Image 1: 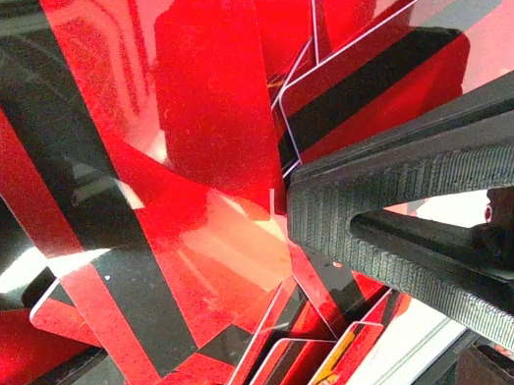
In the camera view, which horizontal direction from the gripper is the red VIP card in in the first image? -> Left
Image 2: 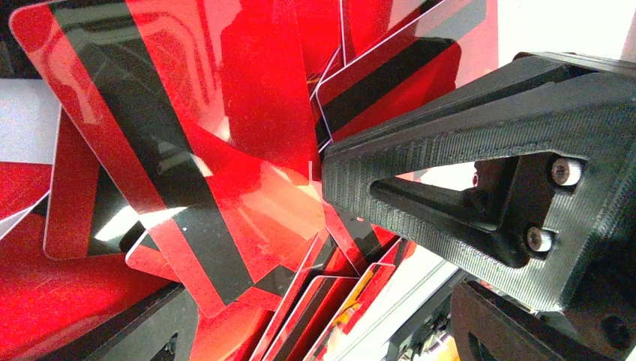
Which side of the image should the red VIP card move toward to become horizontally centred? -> Right
